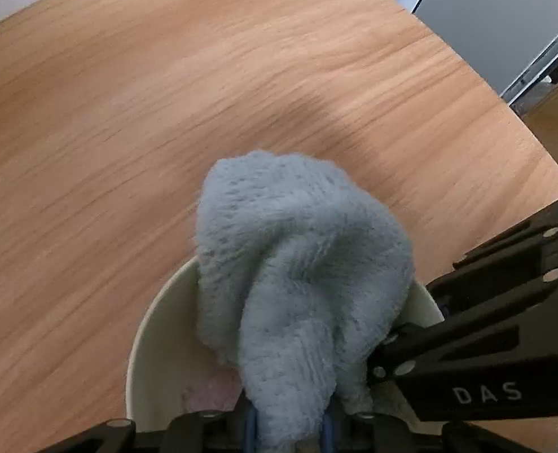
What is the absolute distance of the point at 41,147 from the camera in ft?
0.703

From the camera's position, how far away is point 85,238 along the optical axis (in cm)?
19.9

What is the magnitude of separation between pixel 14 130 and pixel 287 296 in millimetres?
203

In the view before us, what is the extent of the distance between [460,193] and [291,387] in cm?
20.9

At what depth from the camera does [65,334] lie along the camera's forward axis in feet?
0.583

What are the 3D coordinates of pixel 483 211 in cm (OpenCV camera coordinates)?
(14.1, -1.4, 26.9)

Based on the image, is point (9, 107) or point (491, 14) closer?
point (9, 107)

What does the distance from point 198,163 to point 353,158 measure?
9.5 cm

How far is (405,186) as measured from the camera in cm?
26.0

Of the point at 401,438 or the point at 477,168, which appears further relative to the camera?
the point at 477,168

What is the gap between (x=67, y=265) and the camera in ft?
0.627

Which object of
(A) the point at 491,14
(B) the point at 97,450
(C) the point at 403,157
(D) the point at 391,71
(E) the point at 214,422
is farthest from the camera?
(A) the point at 491,14

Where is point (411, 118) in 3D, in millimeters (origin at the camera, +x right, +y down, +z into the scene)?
(94, -80, 287)

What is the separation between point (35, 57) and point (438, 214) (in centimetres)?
29.0

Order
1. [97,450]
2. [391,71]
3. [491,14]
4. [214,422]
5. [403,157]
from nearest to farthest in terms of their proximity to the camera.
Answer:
1. [97,450]
2. [214,422]
3. [403,157]
4. [391,71]
5. [491,14]

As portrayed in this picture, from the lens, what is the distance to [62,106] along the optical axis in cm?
22.8

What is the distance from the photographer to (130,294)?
0.194m

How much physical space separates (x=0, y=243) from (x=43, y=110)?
88mm

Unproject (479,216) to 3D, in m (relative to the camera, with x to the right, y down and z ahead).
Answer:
(0.137, -0.010, 0.266)

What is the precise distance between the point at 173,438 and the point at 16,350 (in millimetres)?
136

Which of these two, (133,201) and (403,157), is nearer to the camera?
(133,201)

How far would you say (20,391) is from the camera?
16.0 cm

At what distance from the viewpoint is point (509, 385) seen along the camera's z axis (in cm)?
8.7
